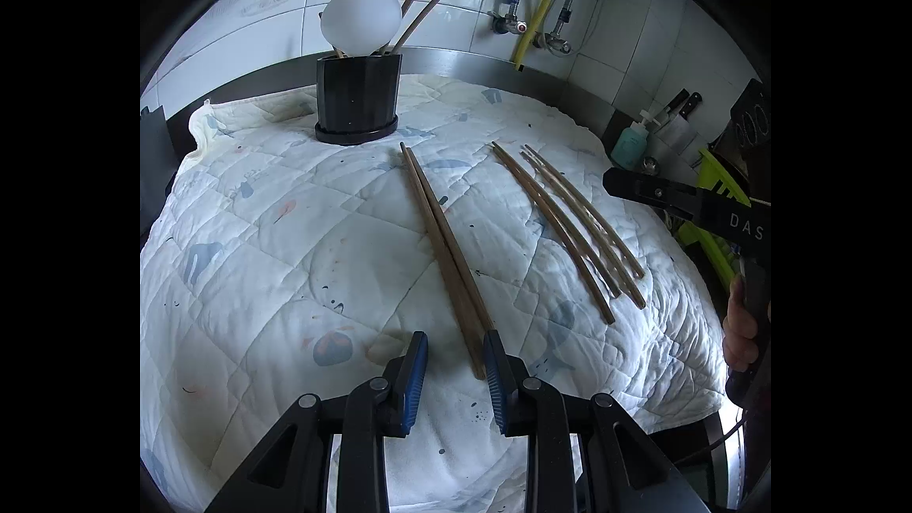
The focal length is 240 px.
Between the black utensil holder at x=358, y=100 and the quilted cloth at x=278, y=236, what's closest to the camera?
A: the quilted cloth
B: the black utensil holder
A
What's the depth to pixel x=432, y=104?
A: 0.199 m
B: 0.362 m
B
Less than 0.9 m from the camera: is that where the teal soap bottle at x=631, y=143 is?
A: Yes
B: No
A
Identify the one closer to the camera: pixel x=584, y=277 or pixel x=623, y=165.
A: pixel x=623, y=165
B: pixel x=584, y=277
B
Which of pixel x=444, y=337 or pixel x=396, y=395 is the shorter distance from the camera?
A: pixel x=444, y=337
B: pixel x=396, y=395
B
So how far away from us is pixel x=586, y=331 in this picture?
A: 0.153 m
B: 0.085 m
A
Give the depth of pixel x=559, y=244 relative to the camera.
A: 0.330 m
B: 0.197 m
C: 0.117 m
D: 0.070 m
B
